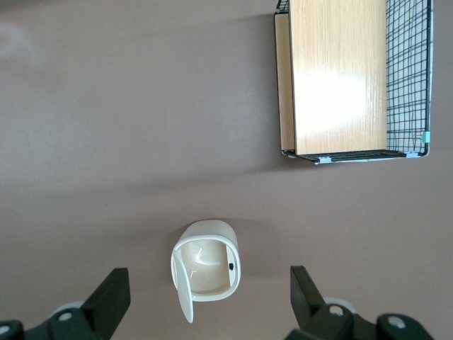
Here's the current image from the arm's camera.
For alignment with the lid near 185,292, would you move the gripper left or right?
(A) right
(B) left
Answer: (B) left
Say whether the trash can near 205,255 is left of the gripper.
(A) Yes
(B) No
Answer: (A) Yes
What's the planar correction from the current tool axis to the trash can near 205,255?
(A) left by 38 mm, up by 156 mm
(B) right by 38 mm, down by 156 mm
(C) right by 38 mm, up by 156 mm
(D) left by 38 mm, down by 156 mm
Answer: (D) left by 38 mm, down by 156 mm
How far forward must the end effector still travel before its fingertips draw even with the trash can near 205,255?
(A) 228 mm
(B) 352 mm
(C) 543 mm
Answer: (B) 352 mm
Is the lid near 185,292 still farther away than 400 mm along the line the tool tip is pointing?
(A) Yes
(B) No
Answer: (B) No
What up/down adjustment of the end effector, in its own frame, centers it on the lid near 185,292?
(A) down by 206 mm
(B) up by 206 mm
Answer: (A) down by 206 mm
